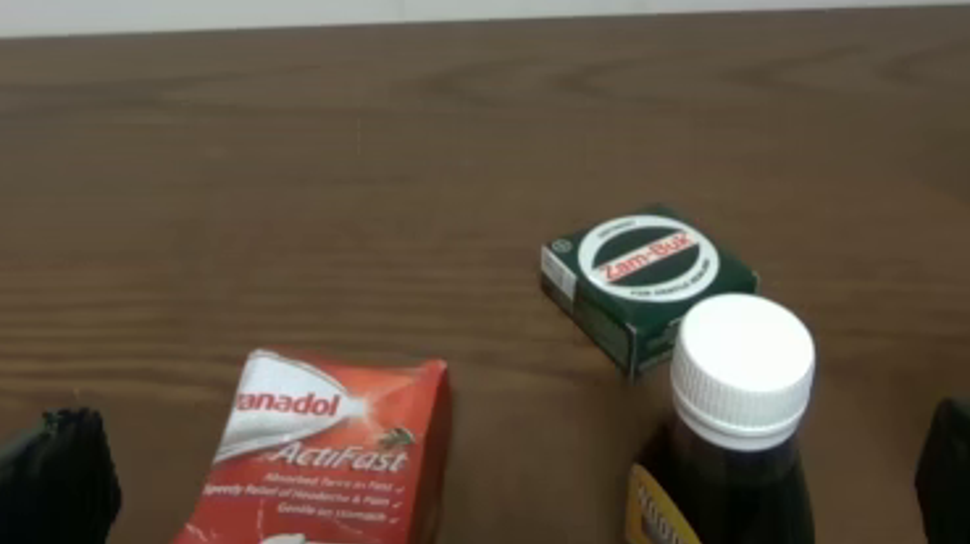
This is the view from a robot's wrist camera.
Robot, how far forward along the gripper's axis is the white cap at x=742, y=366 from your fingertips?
Around 72 mm to go.
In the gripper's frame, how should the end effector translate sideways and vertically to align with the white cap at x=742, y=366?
The sideways and vertical offset from the gripper's axis to the white cap at x=742, y=366 is 53 mm to the right and 50 mm down.
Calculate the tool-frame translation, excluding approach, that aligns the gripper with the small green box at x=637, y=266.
The sideways and vertical offset from the gripper's axis to the small green box at x=637, y=266 is 57 mm to the right and 122 mm down.
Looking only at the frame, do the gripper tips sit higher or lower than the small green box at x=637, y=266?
In the frame, the gripper tips appear lower than the small green box at x=637, y=266.
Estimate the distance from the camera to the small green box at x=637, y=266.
The camera is 343 mm from the small green box at x=637, y=266.
